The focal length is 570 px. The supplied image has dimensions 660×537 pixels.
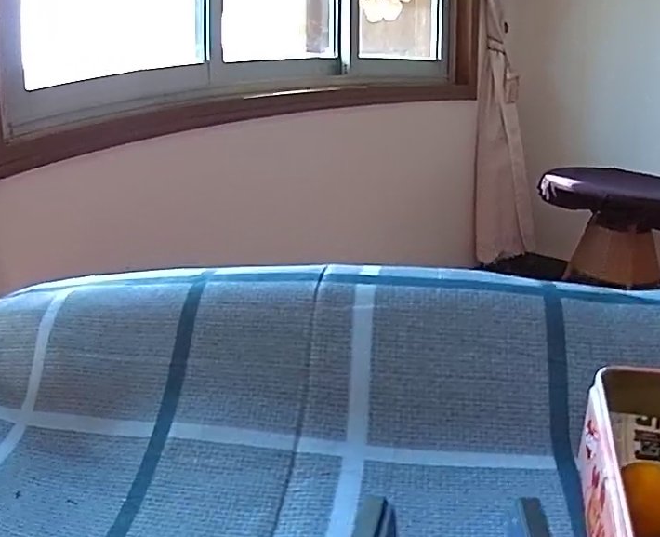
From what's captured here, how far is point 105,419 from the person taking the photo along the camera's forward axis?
0.299 m

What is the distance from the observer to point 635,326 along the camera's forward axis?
0.282 m

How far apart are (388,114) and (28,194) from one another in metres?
1.194

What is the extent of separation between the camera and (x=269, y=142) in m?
1.500

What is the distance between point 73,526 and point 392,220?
5.882 feet

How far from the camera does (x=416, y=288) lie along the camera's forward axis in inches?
12.48

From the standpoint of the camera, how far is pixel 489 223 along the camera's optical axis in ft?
7.737

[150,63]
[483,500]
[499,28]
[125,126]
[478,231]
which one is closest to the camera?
[483,500]

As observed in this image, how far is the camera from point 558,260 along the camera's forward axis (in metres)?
2.446

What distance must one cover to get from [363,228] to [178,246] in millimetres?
705

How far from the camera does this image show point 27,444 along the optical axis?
0.294 m

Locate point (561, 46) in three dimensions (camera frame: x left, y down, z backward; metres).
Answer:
(-0.948, -1.010, -2.217)

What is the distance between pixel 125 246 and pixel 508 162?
1622mm

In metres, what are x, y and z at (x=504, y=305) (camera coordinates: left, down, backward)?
(-0.095, 0.019, -0.301)

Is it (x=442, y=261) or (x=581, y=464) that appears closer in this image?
(x=581, y=464)

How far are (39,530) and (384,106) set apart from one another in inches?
69.14

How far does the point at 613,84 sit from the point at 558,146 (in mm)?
388

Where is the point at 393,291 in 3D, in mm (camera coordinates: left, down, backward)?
(-36, 13, -318)

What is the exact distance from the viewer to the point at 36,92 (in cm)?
104.9

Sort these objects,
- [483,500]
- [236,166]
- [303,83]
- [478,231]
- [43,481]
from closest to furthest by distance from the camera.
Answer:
[483,500] → [43,481] → [236,166] → [303,83] → [478,231]

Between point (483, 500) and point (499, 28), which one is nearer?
point (483, 500)

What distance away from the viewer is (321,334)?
1.025ft

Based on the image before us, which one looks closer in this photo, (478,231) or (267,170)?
(267,170)
